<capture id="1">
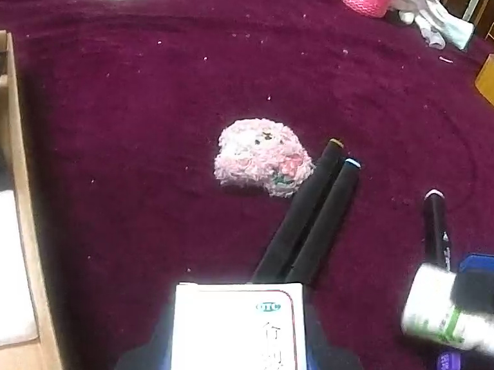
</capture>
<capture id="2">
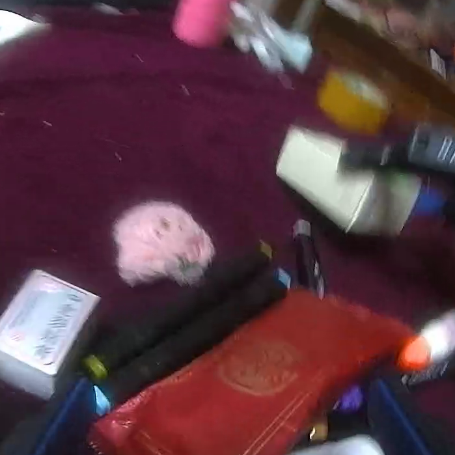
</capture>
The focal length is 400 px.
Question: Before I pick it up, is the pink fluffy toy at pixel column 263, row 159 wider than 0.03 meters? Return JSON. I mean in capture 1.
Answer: {"result": true}

